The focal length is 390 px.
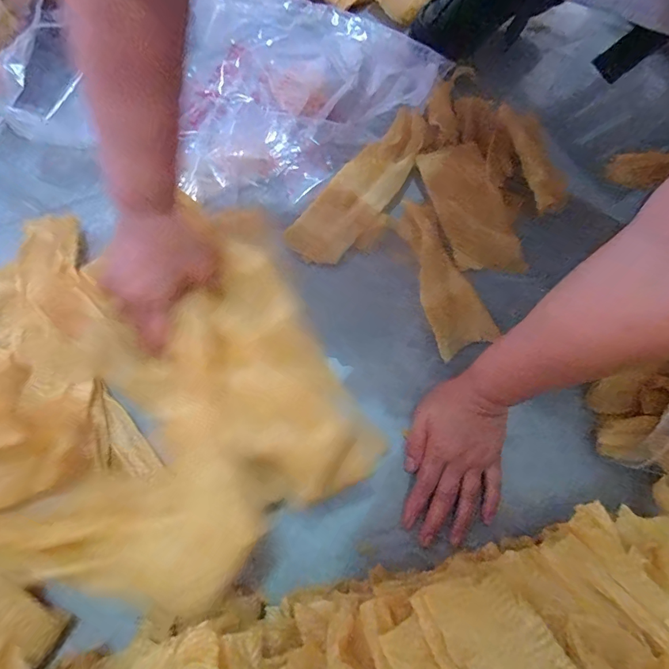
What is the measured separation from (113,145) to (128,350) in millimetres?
199

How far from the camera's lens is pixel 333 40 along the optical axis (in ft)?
1.950

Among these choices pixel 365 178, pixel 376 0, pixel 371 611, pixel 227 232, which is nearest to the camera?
pixel 371 611

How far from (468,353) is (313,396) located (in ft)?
0.628

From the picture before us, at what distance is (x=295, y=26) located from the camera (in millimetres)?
571

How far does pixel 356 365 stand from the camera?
1.527 ft

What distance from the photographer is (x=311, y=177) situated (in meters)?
0.508

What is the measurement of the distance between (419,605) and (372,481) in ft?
0.557

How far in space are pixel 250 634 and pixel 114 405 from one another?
0.262 meters

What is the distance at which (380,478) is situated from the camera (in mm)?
414

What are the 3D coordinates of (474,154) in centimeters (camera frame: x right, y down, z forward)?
(17.9, -23.0, 50.1)

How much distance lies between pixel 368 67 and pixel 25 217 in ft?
1.706

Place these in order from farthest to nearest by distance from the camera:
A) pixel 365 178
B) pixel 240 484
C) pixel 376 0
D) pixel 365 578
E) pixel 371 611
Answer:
pixel 376 0 > pixel 365 178 > pixel 365 578 > pixel 240 484 > pixel 371 611

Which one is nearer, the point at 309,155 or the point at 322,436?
the point at 322,436

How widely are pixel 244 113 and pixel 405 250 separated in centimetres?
30.2

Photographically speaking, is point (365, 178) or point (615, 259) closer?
point (615, 259)

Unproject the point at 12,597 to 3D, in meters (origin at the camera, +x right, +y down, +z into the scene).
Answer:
(-0.285, 0.233, 0.348)

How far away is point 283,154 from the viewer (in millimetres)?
513

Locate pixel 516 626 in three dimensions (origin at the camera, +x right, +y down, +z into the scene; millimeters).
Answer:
(113, 180, 243)

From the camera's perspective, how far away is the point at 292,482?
0.336 meters

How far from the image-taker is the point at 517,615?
246 millimetres

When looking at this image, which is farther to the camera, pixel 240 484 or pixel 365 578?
pixel 365 578

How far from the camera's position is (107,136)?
1.006ft
